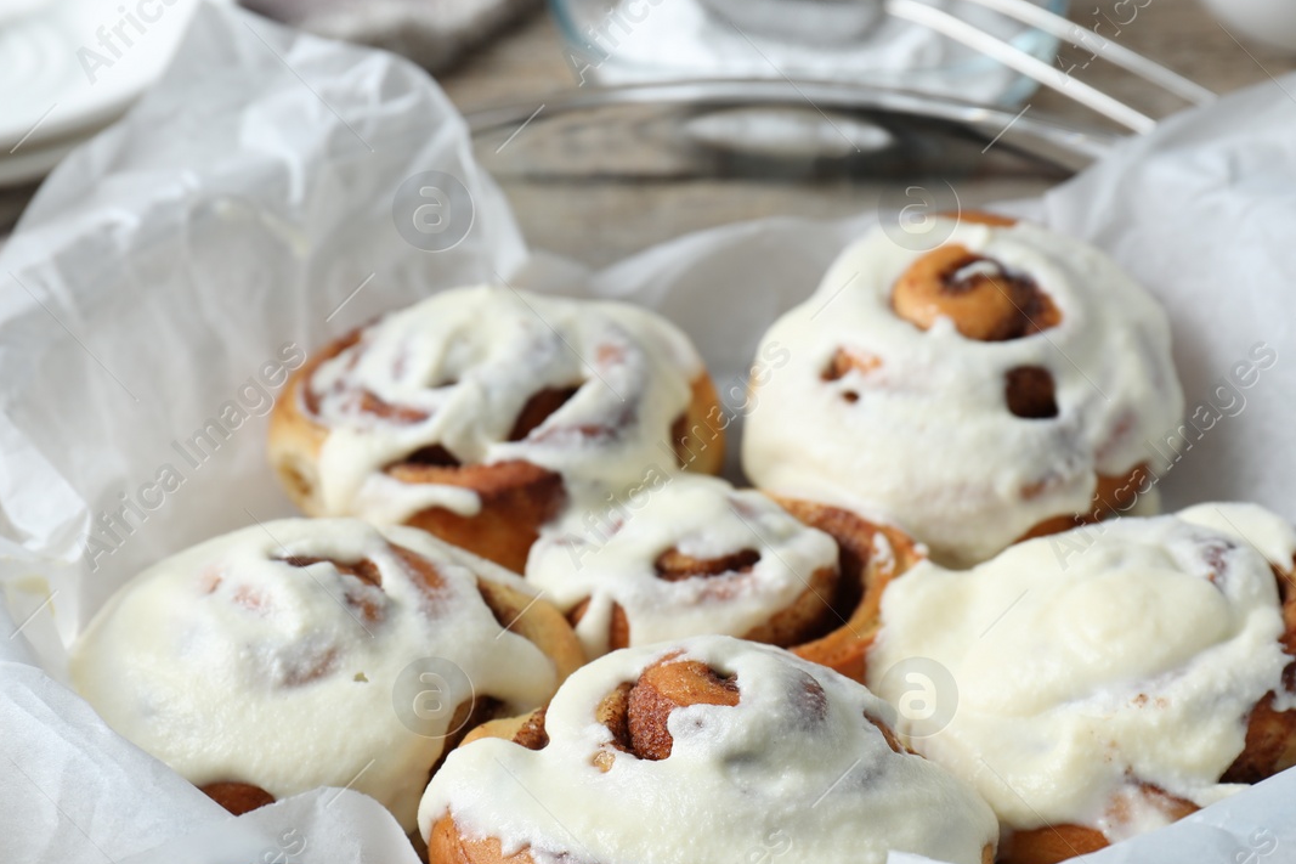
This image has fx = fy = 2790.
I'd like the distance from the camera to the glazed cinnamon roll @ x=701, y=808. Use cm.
45.4 centimeters
